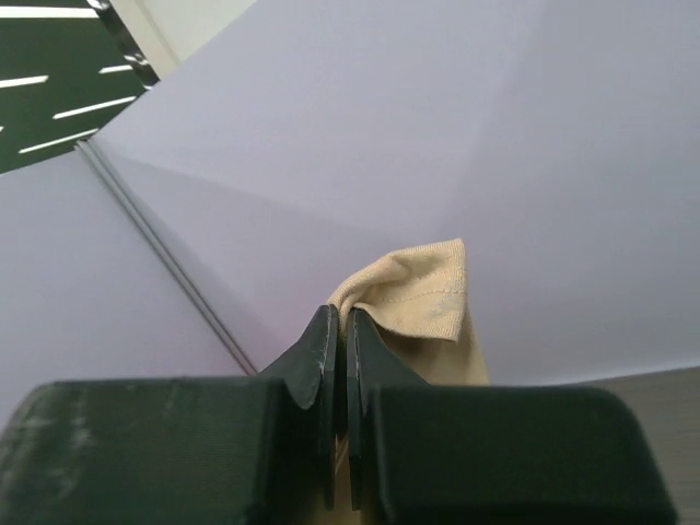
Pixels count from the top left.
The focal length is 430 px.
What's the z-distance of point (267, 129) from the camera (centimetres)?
83.8cm
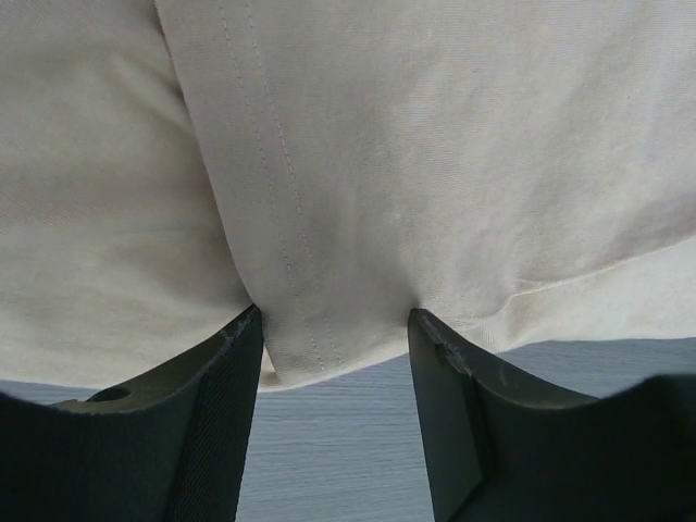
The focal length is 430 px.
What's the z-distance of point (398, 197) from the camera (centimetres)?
14.4cm
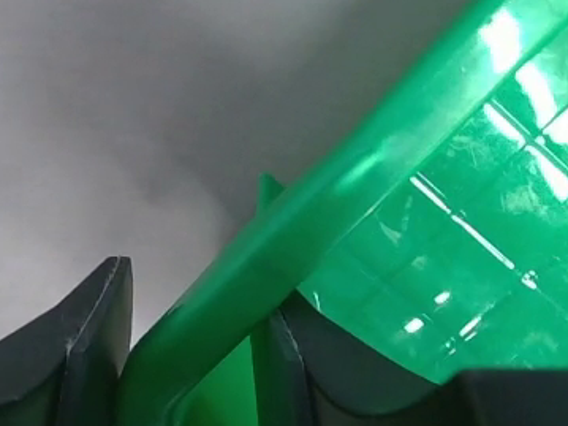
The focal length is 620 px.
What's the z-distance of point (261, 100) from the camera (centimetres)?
15.8cm
